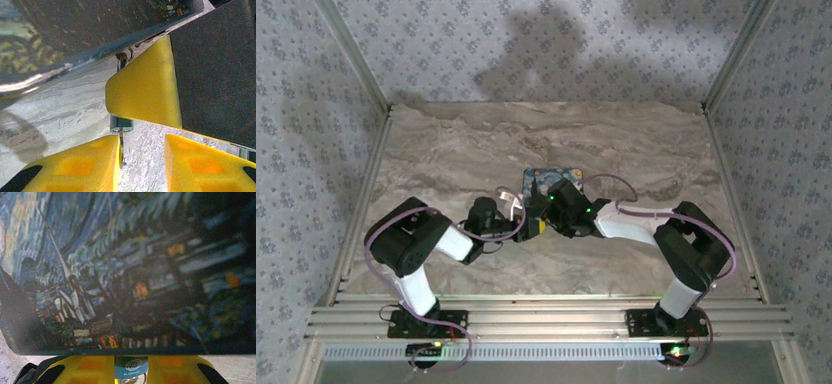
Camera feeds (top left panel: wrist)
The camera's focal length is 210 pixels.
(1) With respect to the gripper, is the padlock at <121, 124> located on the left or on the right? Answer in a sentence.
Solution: For alignment with the padlock at <121, 124>, the direction of travel is left.
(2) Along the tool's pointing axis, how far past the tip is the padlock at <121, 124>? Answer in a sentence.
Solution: In the pointing direction, the distance still to close between the jaws and the padlock at <121, 124> is 1.4 cm.
